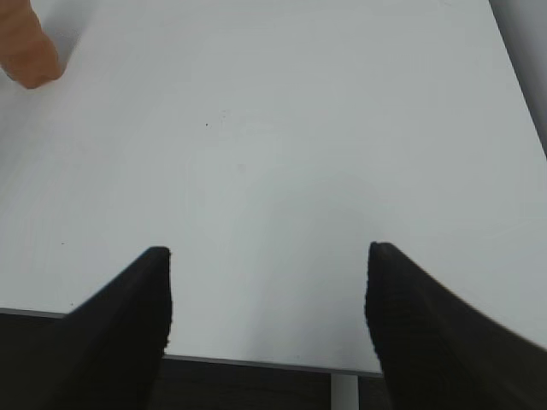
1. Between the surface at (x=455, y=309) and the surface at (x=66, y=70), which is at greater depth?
It would be the surface at (x=66, y=70).
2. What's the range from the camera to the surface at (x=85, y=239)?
Depth: 0.388 m.
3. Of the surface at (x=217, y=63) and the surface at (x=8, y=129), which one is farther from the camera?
The surface at (x=217, y=63) is more distant.
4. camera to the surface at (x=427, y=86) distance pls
Depth: 0.513 m.
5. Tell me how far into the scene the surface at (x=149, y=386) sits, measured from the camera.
Maybe 0.102 m.
